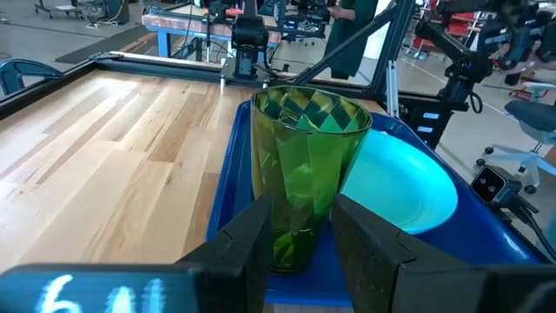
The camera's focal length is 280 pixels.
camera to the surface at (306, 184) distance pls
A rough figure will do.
21 cm
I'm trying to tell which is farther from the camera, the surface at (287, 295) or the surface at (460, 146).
the surface at (460, 146)
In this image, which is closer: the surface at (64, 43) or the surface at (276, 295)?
the surface at (276, 295)
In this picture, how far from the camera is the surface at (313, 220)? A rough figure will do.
23 cm
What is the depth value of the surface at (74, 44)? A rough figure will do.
378 cm
